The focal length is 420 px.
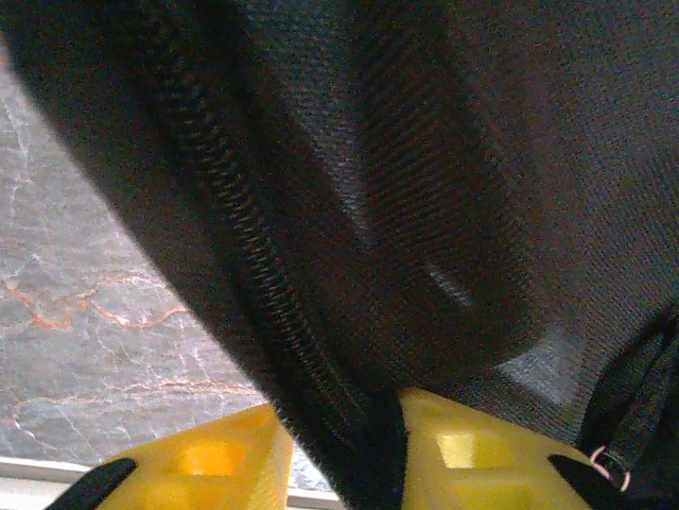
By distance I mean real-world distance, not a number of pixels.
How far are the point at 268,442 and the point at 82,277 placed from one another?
13.0 cm

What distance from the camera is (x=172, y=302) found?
0.174 metres

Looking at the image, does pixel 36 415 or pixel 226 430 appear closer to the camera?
pixel 226 430

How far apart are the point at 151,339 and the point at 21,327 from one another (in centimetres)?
5.0

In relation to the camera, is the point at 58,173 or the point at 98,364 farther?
the point at 98,364

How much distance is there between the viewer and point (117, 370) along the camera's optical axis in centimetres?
18.6

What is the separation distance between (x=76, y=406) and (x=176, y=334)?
0.063 meters

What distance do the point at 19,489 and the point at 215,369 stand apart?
4.89 inches

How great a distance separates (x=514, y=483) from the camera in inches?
2.27

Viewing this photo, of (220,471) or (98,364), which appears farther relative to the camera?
(98,364)

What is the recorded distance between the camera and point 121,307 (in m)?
0.172

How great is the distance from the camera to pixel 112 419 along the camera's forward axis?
19.9 cm

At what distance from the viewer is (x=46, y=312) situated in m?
0.168

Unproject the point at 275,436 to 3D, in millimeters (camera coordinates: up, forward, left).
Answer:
(-33, 76, 11)

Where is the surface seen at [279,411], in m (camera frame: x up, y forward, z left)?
(-0.031, 0.082, 0.011)

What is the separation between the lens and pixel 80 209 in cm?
15.1

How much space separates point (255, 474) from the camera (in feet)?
0.201

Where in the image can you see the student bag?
(424, 159)
